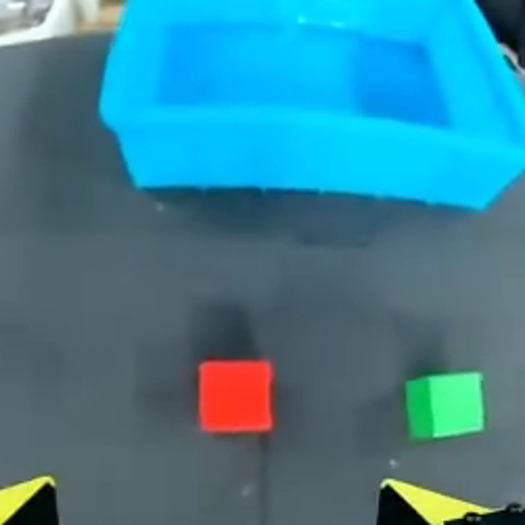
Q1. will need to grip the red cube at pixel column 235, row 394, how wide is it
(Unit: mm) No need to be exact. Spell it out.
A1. Thirty-three millimetres

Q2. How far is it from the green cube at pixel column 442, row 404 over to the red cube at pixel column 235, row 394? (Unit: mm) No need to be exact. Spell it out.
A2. One hundred millimetres

